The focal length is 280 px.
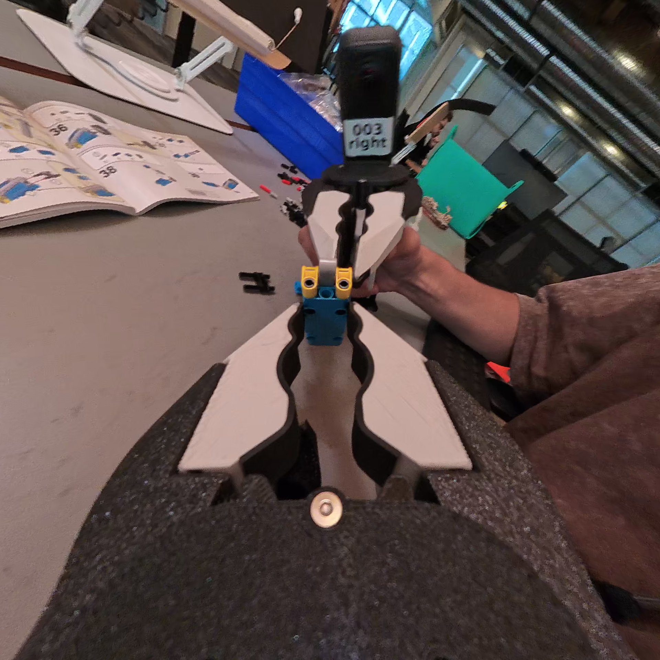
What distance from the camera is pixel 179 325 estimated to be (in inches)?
7.50

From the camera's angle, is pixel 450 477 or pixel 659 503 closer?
pixel 450 477

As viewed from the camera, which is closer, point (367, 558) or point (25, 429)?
point (367, 558)

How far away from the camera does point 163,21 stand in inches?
115.98

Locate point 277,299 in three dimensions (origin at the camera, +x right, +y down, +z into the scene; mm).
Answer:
(-50, -30, 268)

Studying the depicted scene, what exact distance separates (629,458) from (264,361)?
1.002 feet

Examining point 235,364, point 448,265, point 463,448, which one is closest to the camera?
point 463,448

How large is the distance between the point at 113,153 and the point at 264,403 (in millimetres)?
299

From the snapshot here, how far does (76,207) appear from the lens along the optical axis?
19.0cm

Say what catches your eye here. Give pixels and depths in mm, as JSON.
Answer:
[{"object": "blue bin", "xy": [285, 114], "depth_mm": 530}, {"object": "open instruction booklet", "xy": [107, 171], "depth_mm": 236}, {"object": "small blue brick assembly", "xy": [325, 321], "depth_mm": 147}, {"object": "grey table", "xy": [107, 357], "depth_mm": 153}]

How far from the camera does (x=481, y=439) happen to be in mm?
69

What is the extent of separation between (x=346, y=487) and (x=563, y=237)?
5.246 ft

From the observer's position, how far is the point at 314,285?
13.1 cm

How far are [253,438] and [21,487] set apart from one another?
113 millimetres

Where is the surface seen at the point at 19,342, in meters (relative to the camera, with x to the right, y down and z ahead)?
(-0.152, 0.006, 0.136)

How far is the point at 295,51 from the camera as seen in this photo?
0.442m

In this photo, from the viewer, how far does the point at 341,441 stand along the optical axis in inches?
8.04

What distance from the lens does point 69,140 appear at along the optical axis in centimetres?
23.5
